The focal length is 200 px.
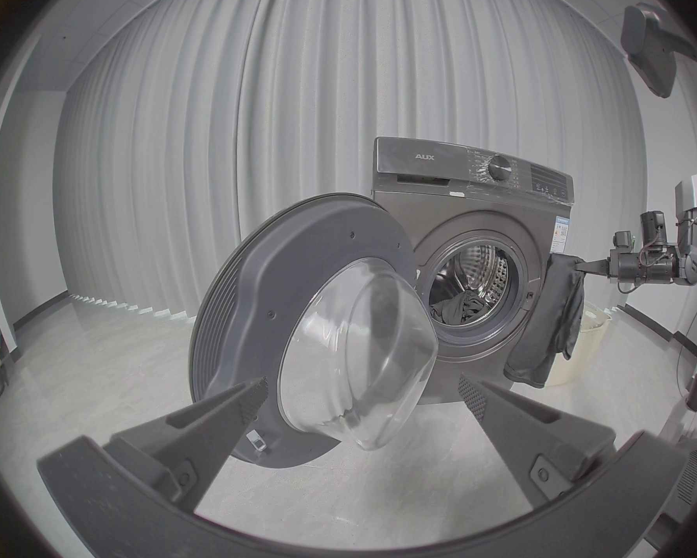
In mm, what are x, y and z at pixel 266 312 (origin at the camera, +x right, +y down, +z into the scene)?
(-75, 30, 178)

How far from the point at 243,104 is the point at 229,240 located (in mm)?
708

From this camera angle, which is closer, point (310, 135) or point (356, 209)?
point (356, 209)

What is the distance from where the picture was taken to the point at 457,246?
0.460 m

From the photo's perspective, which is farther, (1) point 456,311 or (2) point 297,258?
(1) point 456,311

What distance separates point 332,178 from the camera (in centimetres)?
93.4

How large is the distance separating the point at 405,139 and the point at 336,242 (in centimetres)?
34.4

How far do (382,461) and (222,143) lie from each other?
4.880 feet

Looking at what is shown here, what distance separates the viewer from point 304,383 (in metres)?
0.216

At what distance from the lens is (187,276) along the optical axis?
1.120 metres

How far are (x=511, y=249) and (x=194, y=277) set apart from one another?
5.141ft

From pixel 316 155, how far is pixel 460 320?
954mm

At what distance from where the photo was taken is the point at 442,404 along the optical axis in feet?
2.173

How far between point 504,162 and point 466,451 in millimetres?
849

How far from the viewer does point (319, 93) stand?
734 millimetres

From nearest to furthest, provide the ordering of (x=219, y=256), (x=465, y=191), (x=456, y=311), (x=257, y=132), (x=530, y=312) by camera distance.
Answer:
(x=465, y=191), (x=530, y=312), (x=456, y=311), (x=257, y=132), (x=219, y=256)

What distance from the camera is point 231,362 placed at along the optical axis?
165mm

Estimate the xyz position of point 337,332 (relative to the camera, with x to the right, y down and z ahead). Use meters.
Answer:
(-0.012, 0.057, 0.215)

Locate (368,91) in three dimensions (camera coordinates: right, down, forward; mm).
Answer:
(81, -878, 733)

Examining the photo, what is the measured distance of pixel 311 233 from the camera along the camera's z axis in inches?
7.73

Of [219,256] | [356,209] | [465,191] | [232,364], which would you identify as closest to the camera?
[232,364]

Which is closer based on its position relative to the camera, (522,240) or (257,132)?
(522,240)

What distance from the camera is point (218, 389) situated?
0.525 ft
